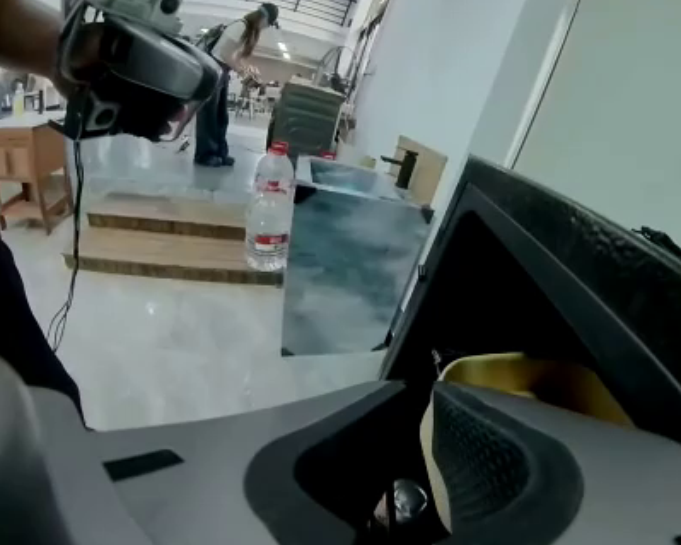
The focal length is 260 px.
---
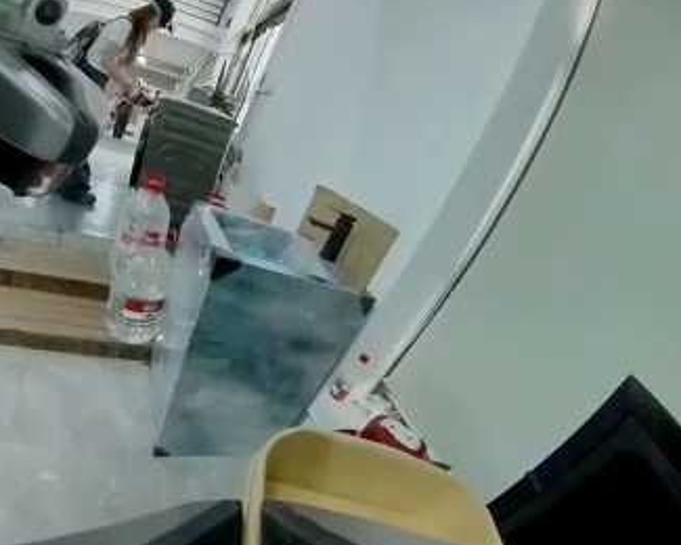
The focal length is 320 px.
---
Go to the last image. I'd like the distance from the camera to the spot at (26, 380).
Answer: Depth: 769 mm.
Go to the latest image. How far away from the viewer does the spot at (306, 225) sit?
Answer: About 1363 mm from the camera.
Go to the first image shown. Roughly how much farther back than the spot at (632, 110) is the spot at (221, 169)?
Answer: 1938 mm farther.
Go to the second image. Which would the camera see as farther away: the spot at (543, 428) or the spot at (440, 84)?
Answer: The spot at (440, 84) is further.
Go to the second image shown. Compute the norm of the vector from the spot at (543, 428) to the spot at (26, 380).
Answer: It's about 1735 mm.
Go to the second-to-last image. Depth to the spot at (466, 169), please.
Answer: Roughly 172 mm.
